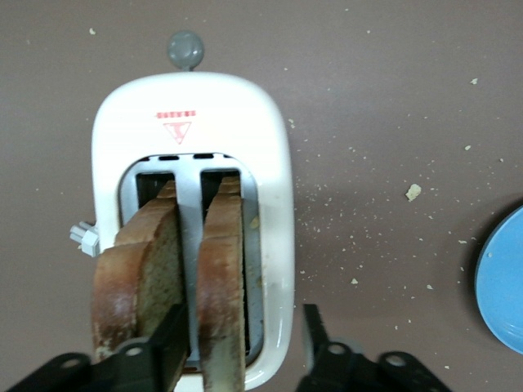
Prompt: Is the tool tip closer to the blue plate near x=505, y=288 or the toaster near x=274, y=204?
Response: toaster

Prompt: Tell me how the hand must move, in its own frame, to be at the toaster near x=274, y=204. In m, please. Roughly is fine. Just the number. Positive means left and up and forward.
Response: [-0.02, 0.06, 0.04]

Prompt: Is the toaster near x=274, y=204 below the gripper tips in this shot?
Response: no

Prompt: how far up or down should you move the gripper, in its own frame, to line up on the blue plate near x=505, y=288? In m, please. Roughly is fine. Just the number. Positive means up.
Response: -0.06

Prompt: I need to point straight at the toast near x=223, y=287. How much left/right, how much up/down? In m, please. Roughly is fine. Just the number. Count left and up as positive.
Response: [0.01, 0.03]

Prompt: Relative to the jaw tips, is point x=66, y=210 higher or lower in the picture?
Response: higher

